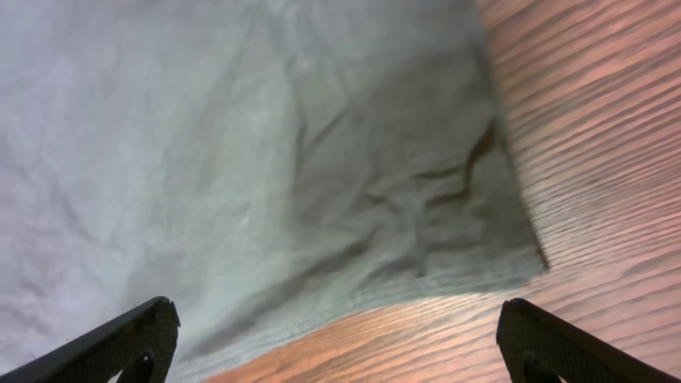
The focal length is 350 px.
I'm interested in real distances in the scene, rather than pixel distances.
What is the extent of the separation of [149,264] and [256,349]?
10.2 centimetres

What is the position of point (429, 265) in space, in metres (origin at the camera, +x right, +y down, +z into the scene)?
(0.052, 0.043, 0.197)

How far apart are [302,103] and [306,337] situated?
0.166 metres

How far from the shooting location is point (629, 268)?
17.3cm

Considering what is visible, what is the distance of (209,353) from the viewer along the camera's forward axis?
10.96 inches

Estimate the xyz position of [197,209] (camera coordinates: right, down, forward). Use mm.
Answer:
(-86, 12, 212)

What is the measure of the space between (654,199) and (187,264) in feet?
0.867

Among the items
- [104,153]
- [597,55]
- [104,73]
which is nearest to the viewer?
[597,55]

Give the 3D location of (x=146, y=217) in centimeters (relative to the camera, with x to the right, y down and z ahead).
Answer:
(-12.5, 1.8, 22.4)

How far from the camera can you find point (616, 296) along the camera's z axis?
0.596 ft

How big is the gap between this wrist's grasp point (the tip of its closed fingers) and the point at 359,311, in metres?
0.137

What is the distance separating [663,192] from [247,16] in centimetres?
20.3

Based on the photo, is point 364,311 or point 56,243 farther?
point 56,243

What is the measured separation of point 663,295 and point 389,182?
15.2 cm

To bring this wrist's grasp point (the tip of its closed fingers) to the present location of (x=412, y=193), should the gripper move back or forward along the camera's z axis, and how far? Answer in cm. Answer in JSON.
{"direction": "forward", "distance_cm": 8.4}

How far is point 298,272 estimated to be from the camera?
21.9cm

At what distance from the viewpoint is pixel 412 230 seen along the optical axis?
0.619 ft

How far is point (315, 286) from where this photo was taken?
222 millimetres

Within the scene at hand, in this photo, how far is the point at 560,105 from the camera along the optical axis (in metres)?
0.147

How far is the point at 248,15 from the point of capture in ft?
0.509

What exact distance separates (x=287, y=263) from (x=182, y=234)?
7.2cm

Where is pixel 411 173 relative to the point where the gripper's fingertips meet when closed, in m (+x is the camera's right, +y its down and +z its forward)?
(0.037, -0.043, 0.079)

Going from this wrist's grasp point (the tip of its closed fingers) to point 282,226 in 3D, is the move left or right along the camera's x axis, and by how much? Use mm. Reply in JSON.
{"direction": "left", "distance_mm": 32}

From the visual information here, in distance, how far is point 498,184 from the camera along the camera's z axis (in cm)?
16.7

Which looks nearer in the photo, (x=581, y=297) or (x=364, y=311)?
(x=581, y=297)

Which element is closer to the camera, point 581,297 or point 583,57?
point 583,57

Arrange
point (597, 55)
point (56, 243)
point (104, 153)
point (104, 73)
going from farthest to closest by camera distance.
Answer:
point (56, 243) > point (104, 153) > point (104, 73) > point (597, 55)
